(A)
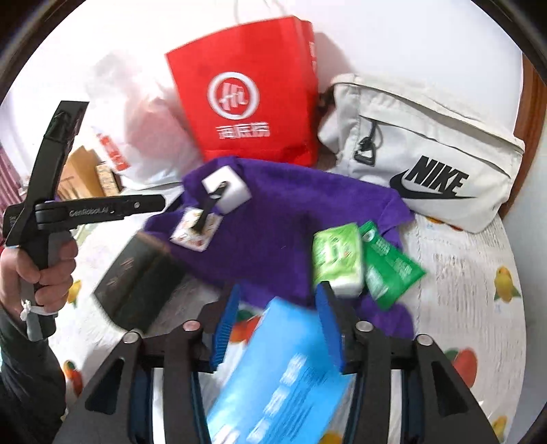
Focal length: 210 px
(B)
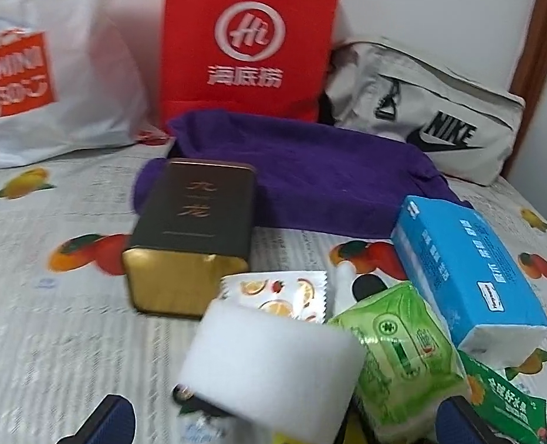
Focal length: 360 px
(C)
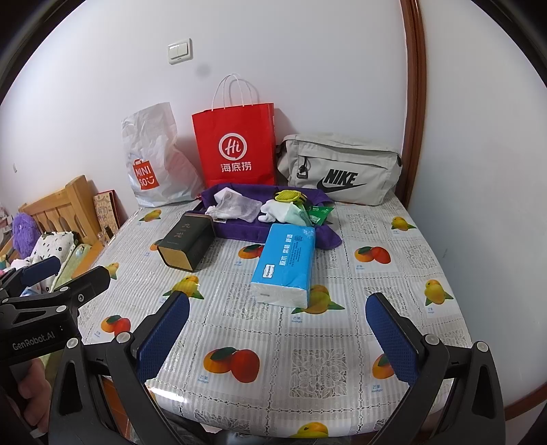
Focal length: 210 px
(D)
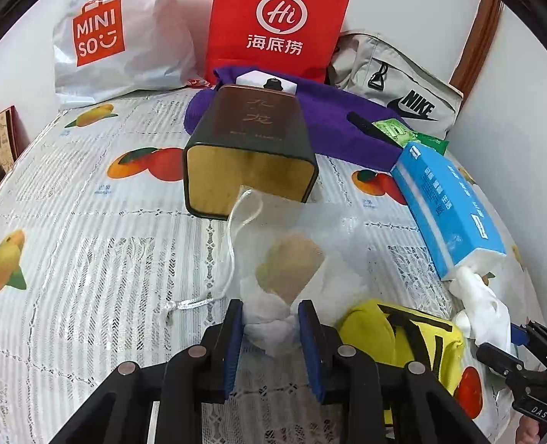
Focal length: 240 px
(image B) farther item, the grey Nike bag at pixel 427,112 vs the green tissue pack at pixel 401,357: The grey Nike bag
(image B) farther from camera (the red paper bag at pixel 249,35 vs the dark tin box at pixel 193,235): The red paper bag
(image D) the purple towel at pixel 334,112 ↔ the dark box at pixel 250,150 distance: 31.3 cm
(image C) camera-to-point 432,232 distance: 57.8 cm
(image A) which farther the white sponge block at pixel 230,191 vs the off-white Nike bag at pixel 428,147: The white sponge block
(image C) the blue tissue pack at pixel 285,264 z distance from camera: 33.8 cm
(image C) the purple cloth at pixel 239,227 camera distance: 46.5 cm
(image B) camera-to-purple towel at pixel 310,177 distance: 42.7 cm
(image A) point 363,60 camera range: 26.1 cm
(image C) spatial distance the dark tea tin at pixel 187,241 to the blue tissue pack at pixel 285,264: 19.9 cm
